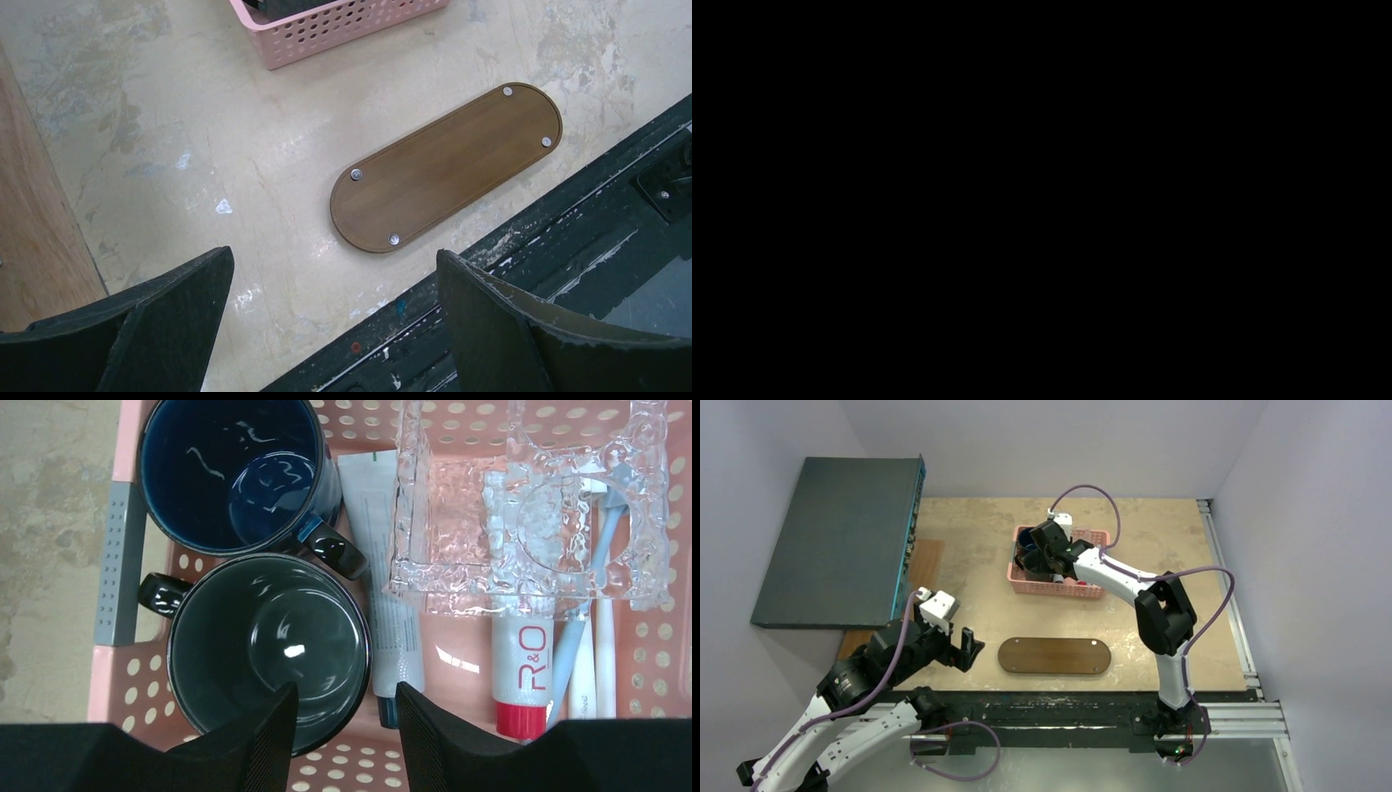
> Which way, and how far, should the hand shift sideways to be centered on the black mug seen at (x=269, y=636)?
left: 0.050 m
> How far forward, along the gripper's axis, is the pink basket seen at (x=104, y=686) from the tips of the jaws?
0.013 m
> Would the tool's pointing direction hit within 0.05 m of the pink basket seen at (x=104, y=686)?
no
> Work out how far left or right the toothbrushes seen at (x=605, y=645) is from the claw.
right: 0.155 m
